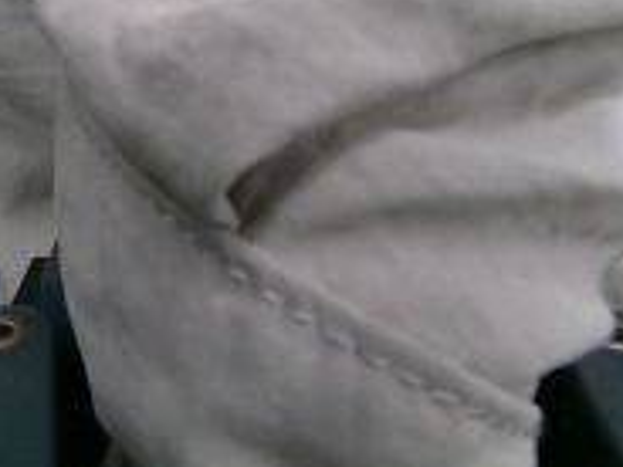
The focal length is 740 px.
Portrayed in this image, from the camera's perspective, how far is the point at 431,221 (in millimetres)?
62

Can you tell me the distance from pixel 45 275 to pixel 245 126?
0.144ft

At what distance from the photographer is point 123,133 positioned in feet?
0.20

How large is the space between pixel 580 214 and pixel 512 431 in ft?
0.06

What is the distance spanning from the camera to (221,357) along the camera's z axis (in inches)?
2.50

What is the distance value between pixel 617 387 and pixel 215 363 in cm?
3.8

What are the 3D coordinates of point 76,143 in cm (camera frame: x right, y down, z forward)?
(-2.3, -0.9, 6.9)

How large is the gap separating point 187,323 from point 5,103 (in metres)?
0.06

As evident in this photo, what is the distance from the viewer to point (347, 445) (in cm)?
6.3

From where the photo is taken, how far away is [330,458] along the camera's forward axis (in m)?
0.06

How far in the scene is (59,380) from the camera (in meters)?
0.07

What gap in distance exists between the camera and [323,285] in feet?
0.20

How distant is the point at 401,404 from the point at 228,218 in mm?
21

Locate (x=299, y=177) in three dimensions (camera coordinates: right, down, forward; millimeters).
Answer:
(-1, -5, 61)

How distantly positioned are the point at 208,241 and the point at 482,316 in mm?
24

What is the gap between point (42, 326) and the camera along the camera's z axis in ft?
0.26

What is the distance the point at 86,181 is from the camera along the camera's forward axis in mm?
67

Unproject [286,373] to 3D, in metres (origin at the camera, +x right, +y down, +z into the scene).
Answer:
(-0.002, 0.012, 0.062)
